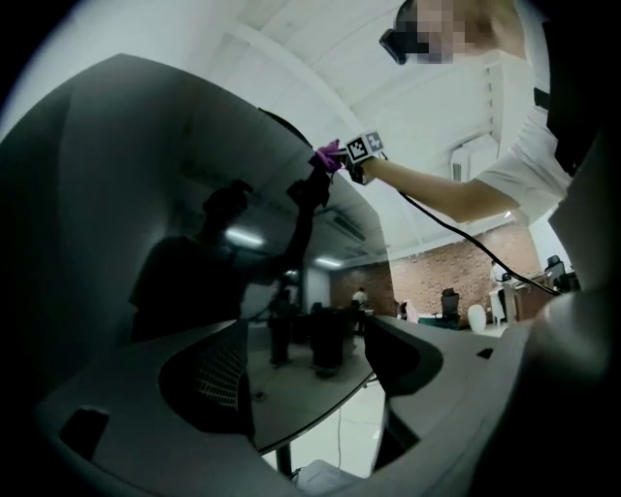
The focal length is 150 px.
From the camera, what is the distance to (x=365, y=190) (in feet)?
7.44

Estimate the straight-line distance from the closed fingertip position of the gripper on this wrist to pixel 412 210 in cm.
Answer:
345.7

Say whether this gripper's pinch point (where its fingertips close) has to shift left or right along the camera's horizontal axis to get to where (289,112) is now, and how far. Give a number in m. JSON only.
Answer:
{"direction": "left", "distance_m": 0.217}

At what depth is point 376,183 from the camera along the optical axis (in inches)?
83.03

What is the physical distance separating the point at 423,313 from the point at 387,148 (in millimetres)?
4759

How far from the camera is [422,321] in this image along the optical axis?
11.125ft

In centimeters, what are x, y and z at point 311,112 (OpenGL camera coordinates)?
(2.0, 141.1, -119.7)

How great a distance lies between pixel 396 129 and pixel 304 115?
109.1 centimetres

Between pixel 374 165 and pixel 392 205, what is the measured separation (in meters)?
2.72

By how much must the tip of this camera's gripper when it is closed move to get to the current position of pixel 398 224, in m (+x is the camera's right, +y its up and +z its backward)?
(2.127, 0.628, -3.116)

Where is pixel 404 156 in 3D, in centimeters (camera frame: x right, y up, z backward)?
(131.2, 128.1, -165.0)

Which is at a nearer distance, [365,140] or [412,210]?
[365,140]

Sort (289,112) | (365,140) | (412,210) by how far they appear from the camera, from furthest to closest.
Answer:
1. (412,210)
2. (289,112)
3. (365,140)

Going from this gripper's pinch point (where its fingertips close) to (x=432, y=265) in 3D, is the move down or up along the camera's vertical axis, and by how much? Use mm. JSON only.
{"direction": "down", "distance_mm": 484}

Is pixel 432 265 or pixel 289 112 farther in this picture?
pixel 432 265

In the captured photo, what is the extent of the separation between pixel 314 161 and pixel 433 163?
2.46m

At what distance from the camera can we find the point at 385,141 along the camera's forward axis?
58.25 inches

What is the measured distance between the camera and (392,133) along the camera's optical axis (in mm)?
1370

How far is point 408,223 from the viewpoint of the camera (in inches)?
124.52

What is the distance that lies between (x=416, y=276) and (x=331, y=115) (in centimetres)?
490.0

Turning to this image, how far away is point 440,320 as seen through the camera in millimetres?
3037

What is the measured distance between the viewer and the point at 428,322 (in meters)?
3.25

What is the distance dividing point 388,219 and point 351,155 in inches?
125.38

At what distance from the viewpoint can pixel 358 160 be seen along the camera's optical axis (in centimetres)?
35.1

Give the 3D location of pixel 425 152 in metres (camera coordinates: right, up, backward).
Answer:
(1.617, 1.341, -1.528)

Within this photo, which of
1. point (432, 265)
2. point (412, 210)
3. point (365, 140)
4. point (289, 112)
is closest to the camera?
point (365, 140)

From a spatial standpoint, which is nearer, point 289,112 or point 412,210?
point 289,112
